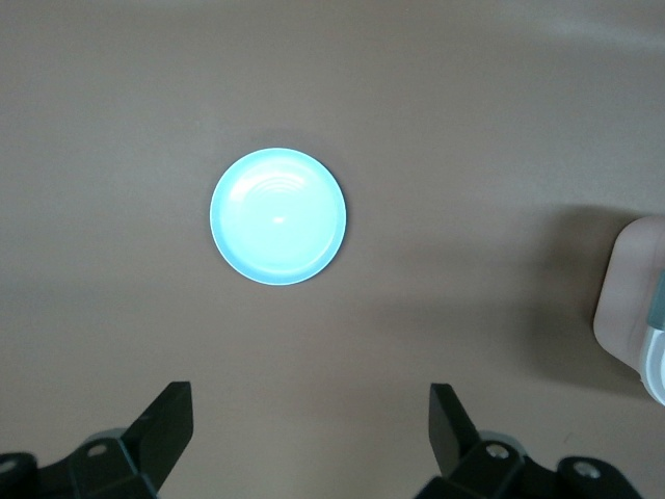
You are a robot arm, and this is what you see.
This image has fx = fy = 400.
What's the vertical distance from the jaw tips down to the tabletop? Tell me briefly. The tool tip's height over the tabletop is 407 mm.
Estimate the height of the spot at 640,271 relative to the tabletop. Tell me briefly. Relative to the tabletop, the height of the spot at 640,271 is 84 mm.
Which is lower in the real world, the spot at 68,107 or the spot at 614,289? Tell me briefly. Of the spot at 68,107 and the spot at 614,289, the spot at 68,107 is lower.
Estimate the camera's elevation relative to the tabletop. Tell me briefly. The camera is 562 mm above the tabletop.
